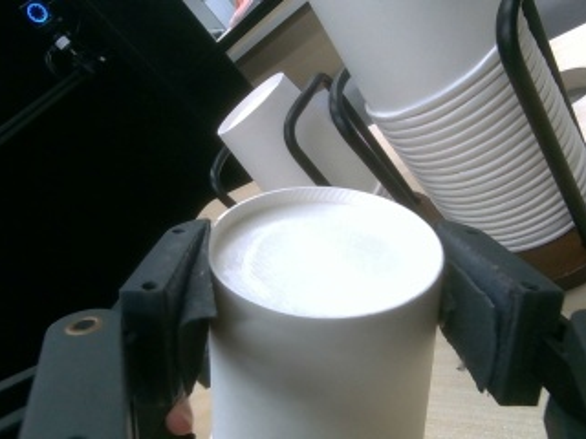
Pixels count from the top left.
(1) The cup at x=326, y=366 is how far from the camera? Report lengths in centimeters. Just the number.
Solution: 7
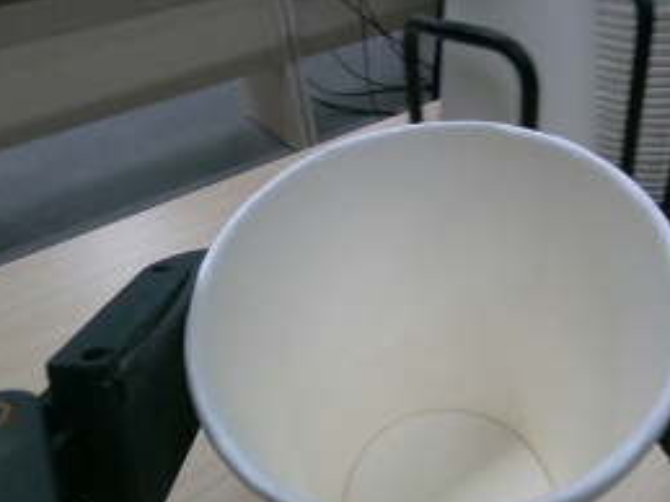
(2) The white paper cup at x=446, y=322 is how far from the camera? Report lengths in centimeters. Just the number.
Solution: 12
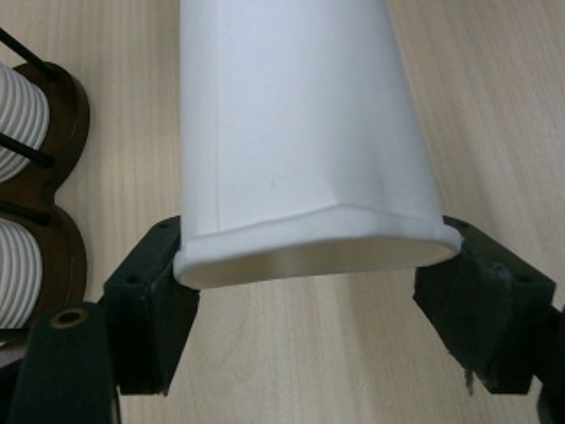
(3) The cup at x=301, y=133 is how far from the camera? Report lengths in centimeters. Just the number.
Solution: 6
